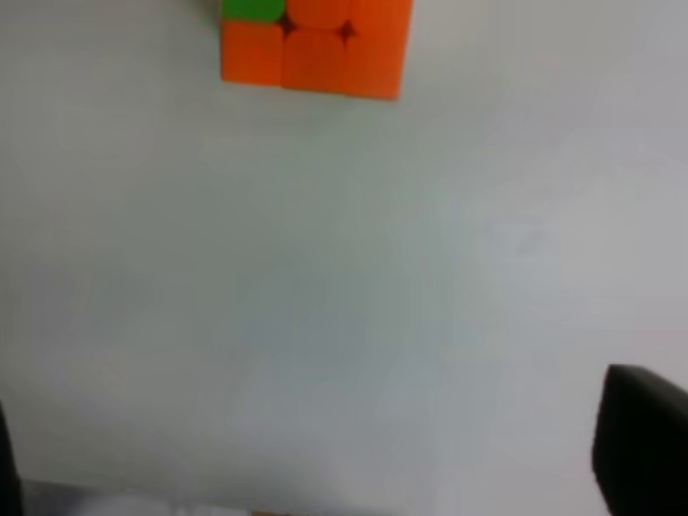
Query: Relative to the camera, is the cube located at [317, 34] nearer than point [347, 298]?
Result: Yes.
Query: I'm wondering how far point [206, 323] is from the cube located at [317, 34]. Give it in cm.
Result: 14.7cm.
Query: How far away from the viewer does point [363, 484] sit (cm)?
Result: 33.6cm.
